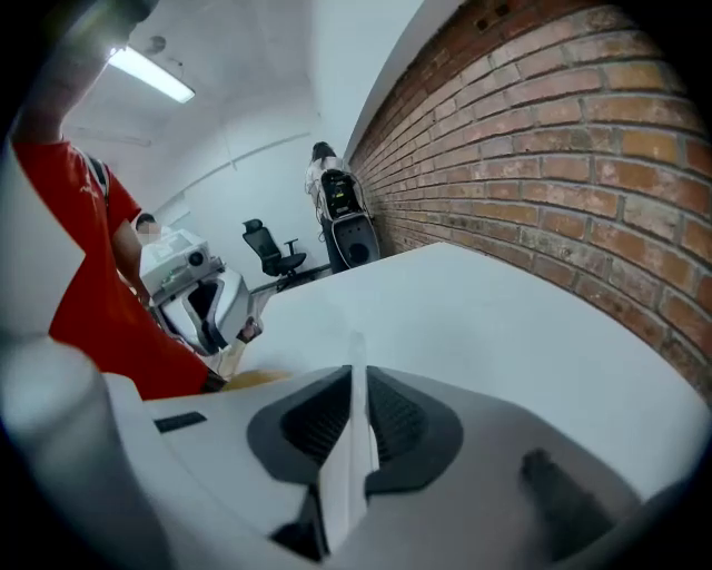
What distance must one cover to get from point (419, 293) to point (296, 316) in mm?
283

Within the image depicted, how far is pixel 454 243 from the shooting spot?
67.7 cm

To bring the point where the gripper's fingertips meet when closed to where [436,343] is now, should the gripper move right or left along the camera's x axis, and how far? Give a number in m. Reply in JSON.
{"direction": "right", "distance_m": 0.123}

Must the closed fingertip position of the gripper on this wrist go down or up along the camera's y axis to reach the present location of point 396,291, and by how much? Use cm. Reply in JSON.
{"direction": "up", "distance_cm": 4.1}

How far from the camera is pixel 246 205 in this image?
2.342 m

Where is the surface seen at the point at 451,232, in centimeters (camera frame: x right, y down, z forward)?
(41.1, -23.8, 67.4)

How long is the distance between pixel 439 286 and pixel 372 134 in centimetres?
138.9

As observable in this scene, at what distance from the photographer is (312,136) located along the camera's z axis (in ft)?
6.785

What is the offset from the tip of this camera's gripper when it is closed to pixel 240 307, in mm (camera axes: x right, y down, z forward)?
(-109, -31, 39)

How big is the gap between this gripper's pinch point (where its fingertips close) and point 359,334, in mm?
186

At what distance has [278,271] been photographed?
2.385m

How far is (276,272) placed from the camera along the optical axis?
2382 mm

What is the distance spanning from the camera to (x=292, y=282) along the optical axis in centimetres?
272.9

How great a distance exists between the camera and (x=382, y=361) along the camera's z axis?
230 mm

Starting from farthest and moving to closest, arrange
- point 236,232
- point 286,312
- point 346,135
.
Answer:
point 236,232 → point 346,135 → point 286,312

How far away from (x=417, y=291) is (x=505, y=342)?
0.645ft

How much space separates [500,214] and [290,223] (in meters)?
2.825

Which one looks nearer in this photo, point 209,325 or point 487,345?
point 209,325

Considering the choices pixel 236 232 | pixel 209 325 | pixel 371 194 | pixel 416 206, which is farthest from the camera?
pixel 236 232

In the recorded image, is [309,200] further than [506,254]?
Yes

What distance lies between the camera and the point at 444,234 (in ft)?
2.384

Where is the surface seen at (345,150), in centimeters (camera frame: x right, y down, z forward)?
(-13.0, -135.3, 142.2)

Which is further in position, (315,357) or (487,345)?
(315,357)

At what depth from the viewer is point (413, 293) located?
34.9cm

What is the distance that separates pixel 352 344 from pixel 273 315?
24.8cm

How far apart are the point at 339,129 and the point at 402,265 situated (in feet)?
5.530

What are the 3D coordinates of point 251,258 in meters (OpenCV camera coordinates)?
(-1.922, -0.485, 2.727)
